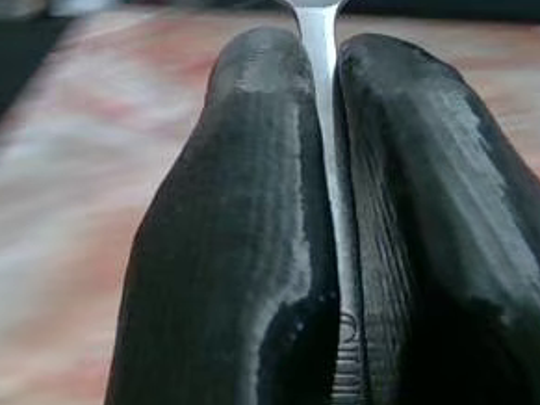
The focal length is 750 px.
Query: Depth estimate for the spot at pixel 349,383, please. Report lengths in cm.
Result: 7.1
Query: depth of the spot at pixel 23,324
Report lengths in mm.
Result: 313
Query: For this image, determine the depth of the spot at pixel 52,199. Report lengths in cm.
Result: 40.5
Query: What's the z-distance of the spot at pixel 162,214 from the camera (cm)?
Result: 6.5
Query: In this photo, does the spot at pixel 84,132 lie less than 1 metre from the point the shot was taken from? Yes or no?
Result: yes
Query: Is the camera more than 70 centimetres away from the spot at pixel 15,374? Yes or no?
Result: no
